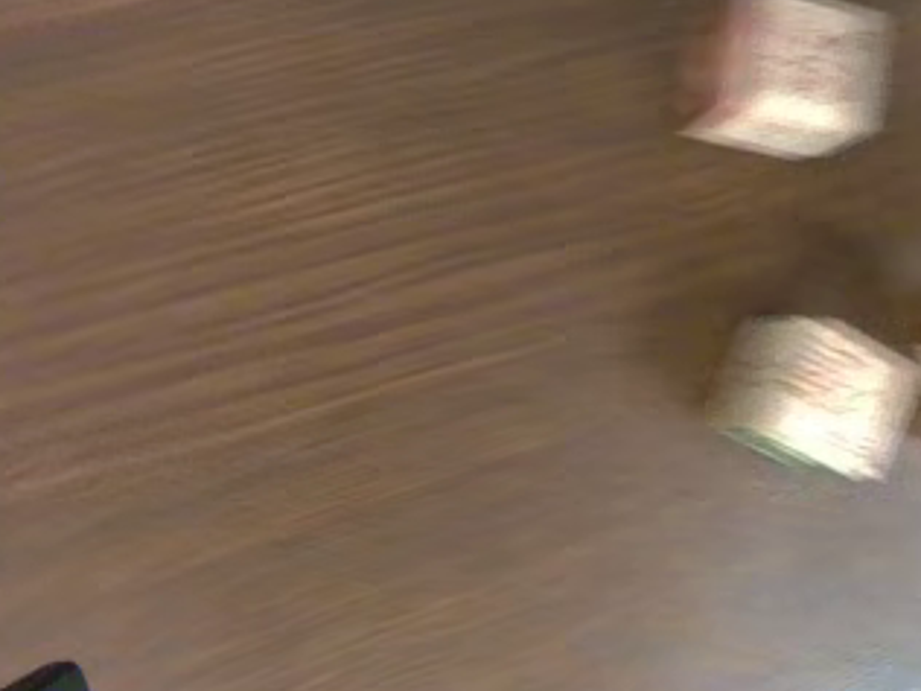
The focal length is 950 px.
I need the width of the block at (814, 389). [m]
=> 0.035 metres
Can you tell how far the block at (814, 389) is from the camera, in m?
=> 0.224 metres
